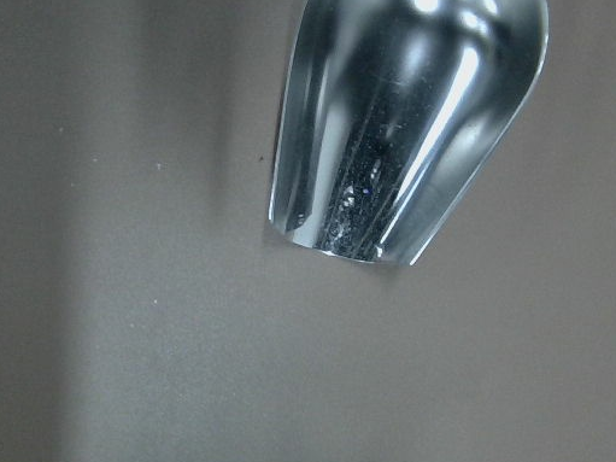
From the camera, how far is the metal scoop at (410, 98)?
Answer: 0.23 meters.
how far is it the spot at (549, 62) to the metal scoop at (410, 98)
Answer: 0.08 meters.
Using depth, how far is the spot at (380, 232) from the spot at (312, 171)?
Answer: 0.04 meters.
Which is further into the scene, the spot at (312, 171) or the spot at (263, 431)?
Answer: The spot at (263, 431).
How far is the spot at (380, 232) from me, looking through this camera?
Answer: 0.25 meters.
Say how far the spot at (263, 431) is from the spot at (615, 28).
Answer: 0.26 meters.
